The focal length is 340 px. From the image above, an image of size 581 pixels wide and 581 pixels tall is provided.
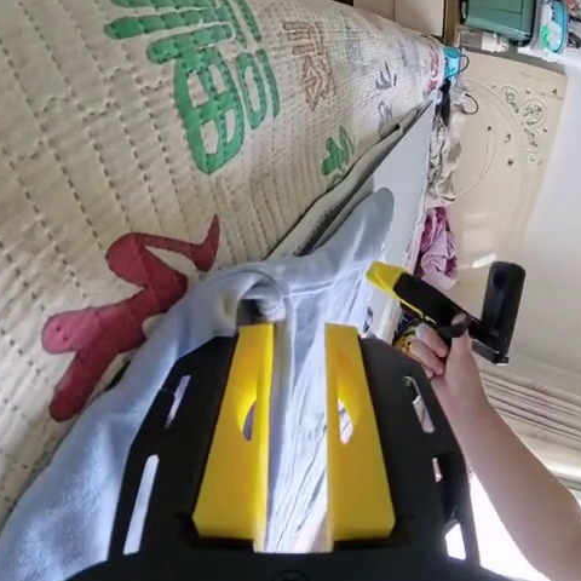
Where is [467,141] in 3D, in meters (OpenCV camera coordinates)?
(0.884, -0.771, 1.490)

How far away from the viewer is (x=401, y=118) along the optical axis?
0.548 m

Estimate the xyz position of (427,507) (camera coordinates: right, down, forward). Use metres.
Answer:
(0.029, 0.045, 0.058)

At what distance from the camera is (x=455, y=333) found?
35.2 centimetres

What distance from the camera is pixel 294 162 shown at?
0.226 m

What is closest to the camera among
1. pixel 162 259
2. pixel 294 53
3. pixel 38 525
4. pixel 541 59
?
pixel 38 525

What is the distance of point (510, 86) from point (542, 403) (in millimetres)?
1898

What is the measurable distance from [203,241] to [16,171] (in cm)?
8.9

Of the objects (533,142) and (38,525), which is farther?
(533,142)

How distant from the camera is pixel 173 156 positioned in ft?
0.394

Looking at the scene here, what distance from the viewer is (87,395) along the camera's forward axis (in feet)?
0.335

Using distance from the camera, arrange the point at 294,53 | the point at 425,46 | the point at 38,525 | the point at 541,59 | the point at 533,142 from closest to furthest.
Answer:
the point at 38,525 → the point at 294,53 → the point at 425,46 → the point at 541,59 → the point at 533,142

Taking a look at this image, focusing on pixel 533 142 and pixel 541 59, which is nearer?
pixel 541 59

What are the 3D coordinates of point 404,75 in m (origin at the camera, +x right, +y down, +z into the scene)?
(0.188, -0.364, 0.489)

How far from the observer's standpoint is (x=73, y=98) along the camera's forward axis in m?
0.079

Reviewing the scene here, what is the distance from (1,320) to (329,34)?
0.307 m

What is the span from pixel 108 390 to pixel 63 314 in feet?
0.125

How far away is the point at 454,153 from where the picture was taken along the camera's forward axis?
1.304 m

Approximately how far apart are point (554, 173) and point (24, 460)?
2.136 m

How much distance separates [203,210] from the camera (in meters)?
0.147

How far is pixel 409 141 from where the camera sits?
1.950 feet

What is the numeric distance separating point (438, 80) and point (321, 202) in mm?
1011

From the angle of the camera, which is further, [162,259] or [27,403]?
[162,259]
